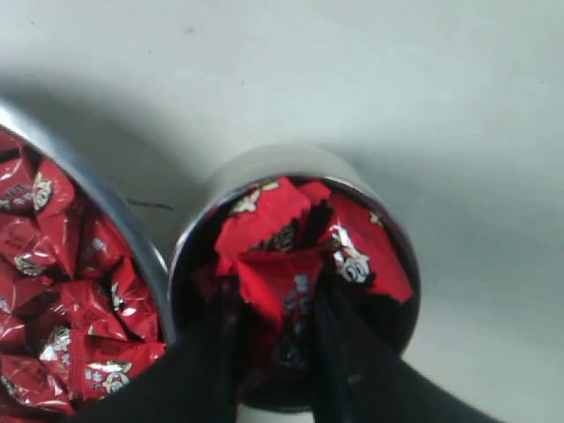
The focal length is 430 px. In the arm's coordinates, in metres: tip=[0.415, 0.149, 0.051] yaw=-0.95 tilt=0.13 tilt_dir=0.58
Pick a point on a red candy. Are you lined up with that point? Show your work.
Red candy: at (57, 206)
Going straight down, the gripper lands at: (278, 308)
Error right in the image ≈ -0.077 m
Error up in the image ≈ 0.017 m
Image right, in the arm's axes = (cos(yaw), sin(yaw)) = (cos(-0.95), sin(-0.95)) = (0.582, -0.813)
Image up, in the arm's axes = (-sin(yaw), cos(yaw)) = (0.813, 0.582)
Move = error right × image right + error up × image up = -0.077 × (0.582, -0.813) + 0.017 × (0.813, 0.582) = (-0.031, 0.072) m
Goal = tip + move = (0.415, 0.149) + (-0.031, 0.072) = (0.384, 0.221) m
Length of the move = √((-0.031)² + 0.072²) = 0.078 m
Lined up (within 0.02 m)? 0.078 ≥ 0.02, so no
